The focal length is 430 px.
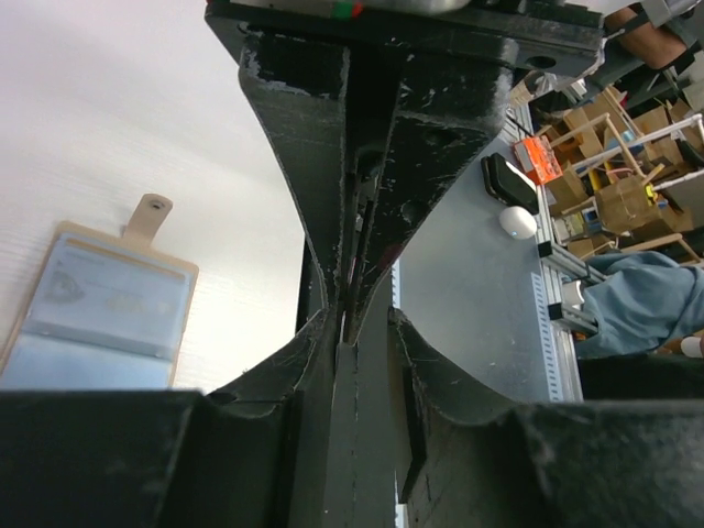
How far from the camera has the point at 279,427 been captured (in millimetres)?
49

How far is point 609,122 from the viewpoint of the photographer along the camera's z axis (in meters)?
2.968

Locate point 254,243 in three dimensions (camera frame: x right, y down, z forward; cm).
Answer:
(-9.8, -2.0, 40.8)

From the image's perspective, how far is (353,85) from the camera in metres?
0.094

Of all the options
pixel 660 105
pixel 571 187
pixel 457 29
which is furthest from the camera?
pixel 660 105

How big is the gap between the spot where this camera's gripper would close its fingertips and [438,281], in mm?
444

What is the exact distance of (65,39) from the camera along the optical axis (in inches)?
13.58

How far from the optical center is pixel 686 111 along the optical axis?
372.6 cm

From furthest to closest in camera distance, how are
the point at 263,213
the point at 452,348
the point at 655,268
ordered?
the point at 655,268
the point at 452,348
the point at 263,213

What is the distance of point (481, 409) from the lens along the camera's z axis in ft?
0.128

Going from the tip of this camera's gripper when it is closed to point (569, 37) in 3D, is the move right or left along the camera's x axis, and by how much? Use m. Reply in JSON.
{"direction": "right", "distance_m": 0.040}

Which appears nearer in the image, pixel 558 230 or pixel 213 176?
pixel 213 176

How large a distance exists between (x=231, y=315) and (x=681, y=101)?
4.904 metres

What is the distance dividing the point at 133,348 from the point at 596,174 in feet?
12.206

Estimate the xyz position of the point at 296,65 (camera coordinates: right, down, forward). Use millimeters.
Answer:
(-12, -38, 81)

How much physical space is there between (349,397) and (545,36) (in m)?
0.384

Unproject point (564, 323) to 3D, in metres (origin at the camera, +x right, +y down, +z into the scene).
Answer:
(0.378, 0.108, 0.781)

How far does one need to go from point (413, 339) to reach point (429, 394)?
0.118ft

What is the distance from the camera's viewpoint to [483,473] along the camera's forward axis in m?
0.039

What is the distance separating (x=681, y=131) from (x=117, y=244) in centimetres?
428.5

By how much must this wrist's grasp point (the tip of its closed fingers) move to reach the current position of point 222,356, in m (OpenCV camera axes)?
(-0.112, 0.057, 0.204)

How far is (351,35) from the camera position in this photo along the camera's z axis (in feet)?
0.258

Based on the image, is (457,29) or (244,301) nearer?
(457,29)

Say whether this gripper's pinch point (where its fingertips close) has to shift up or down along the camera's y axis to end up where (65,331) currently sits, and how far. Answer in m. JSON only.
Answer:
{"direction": "down", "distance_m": 0.025}

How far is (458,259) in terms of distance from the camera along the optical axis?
2.057ft

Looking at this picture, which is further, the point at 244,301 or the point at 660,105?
the point at 660,105

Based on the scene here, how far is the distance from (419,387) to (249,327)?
0.316 meters
